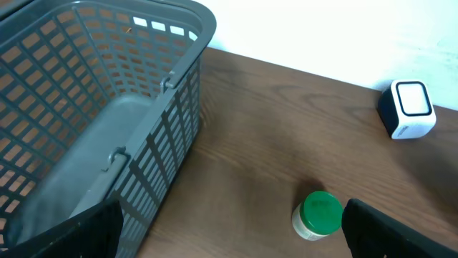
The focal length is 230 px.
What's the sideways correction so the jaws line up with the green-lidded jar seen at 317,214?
Roughly 14.0 cm to the right for the green-lidded jar seen at 317,214.
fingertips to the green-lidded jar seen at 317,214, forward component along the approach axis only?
20.4 cm along the approach axis.
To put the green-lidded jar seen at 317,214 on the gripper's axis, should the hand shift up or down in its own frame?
To aim directly at the green-lidded jar seen at 317,214, the end effector must shift, in its own frame, down.
